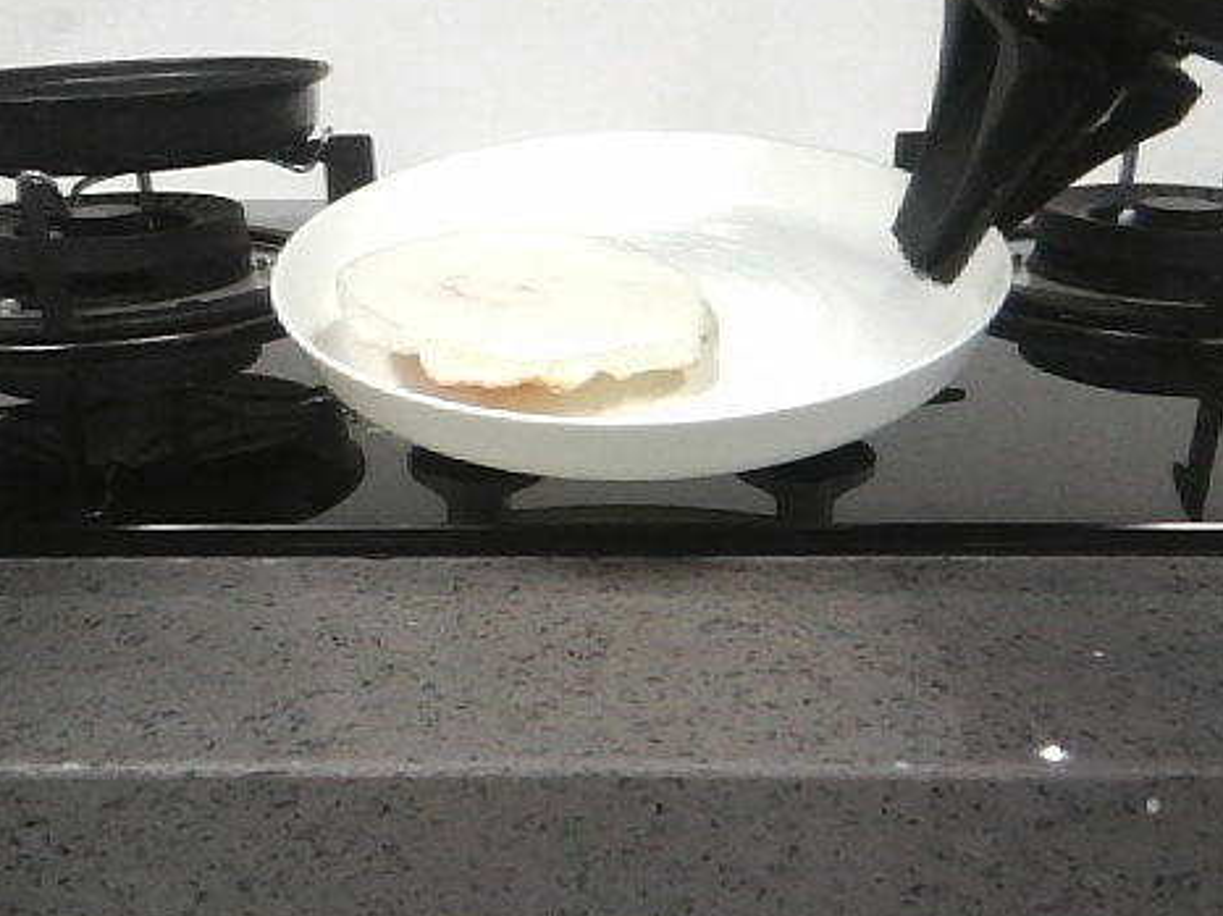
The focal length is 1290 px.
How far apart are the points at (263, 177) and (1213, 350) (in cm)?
56.4
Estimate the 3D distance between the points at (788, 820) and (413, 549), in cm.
12.2
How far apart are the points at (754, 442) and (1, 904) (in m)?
0.17
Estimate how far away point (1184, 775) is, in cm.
23.0
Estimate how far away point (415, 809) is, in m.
0.23
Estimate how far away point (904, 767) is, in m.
0.23
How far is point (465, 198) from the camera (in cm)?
39.5
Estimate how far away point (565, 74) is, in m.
0.76
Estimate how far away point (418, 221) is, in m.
0.39
